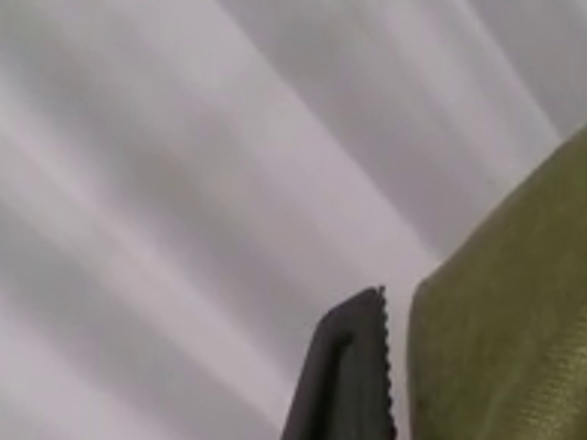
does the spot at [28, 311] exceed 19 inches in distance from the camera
Yes
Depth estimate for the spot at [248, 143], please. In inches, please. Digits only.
42.4
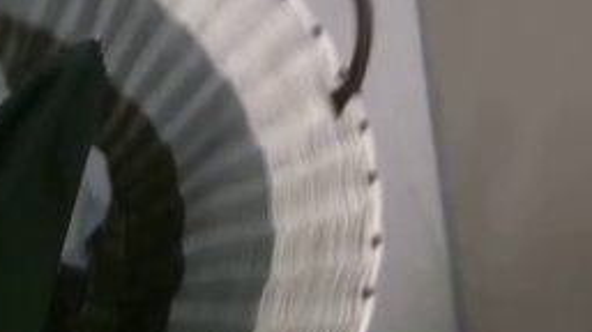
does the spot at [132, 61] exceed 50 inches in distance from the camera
No
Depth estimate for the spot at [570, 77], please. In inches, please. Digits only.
41.8
